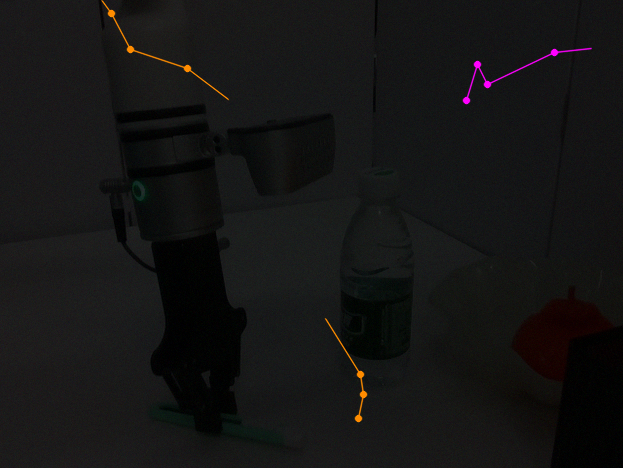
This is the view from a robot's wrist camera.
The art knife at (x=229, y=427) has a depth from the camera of 43.8cm.
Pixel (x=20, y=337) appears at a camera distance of 58.8cm.
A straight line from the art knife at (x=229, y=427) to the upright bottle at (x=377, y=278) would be 15.7cm long.
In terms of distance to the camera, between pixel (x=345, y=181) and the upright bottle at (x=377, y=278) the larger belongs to pixel (x=345, y=181).
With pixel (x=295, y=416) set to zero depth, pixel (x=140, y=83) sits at -10.7cm.
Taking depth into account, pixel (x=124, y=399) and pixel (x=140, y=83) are 26.7cm apart.
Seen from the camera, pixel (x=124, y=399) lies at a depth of 48.8cm.
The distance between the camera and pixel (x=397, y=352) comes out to 48.3cm.
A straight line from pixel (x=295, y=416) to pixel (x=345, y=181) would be 61.0cm long.
